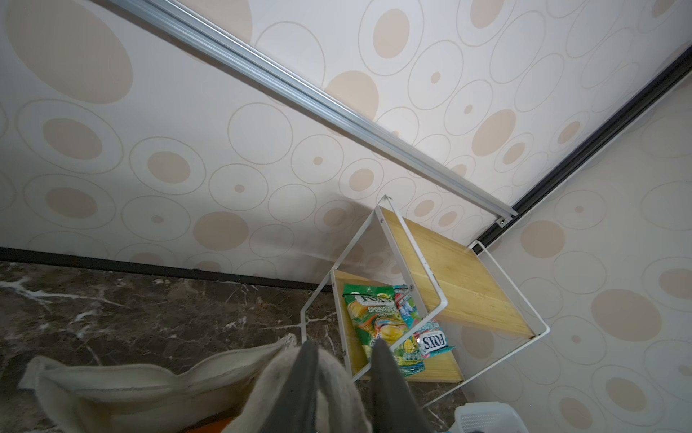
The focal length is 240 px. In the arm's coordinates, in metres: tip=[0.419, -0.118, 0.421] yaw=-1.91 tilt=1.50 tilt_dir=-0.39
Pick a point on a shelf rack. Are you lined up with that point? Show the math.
Shelf rack: pixel (457, 293)
Going straight down, the gripper lands at: (341, 357)
Offset right in the image ≈ 0.259 m
Offset up in the image ≈ 0.202 m
Image right, in the arm's axes = (cos(yaw), sin(yaw)) = (cos(-1.91), sin(-1.91)) = (-0.333, -0.943)
Image up, in the arm's axes = (-sin(yaw), cos(yaw)) = (0.943, -0.333)
Move = offset right · image right + offset up · image up = 0.259 · (-0.333, -0.943) + 0.202 · (0.943, -0.333) = (0.104, -0.312) m
Target = tip + move = (0.419, -0.118) + (0.104, -0.312) = (0.523, -0.430) m
Distance to move = √(0.104² + (-0.312)²) = 0.329 m
Lined up (within 0.02 m)? 0.329 ≥ 0.02, so no
